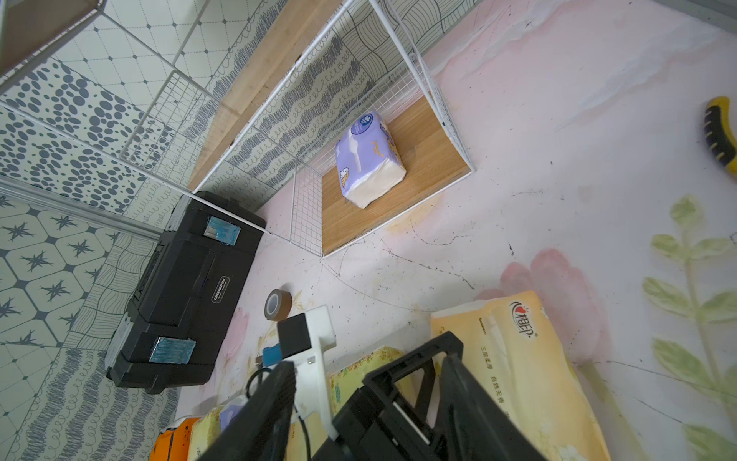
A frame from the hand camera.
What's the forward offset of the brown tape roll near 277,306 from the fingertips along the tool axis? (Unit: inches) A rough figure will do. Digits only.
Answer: 12
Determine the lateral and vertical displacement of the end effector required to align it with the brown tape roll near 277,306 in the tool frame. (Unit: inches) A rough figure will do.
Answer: left by 7 / down by 10
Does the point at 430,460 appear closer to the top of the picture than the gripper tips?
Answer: no
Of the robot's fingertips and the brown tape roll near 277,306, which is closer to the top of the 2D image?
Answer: the brown tape roll near 277,306
